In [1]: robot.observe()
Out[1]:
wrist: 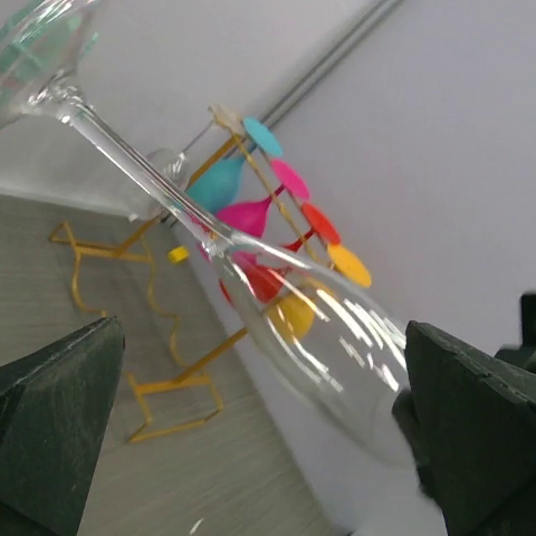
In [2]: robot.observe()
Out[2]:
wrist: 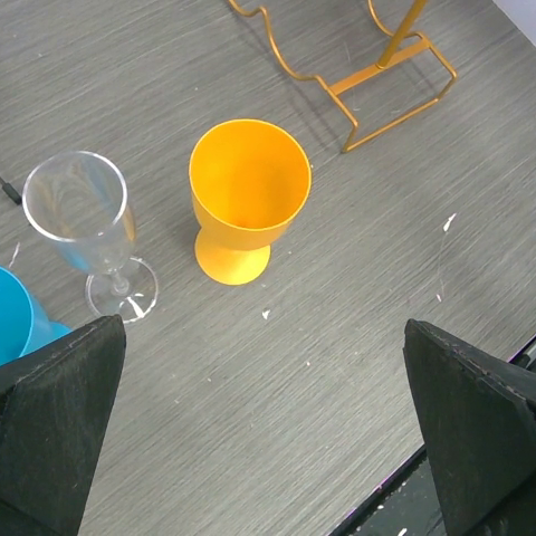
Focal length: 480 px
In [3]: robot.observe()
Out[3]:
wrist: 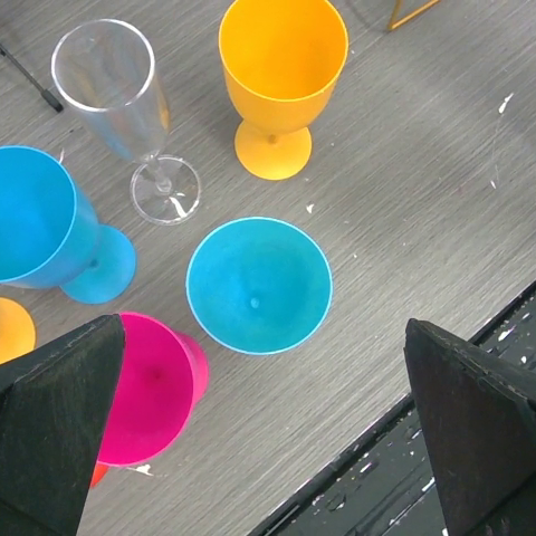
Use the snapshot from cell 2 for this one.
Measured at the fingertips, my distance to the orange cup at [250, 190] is 26.5 cm.
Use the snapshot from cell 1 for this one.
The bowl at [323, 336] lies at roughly 19.2 cm from the camera.
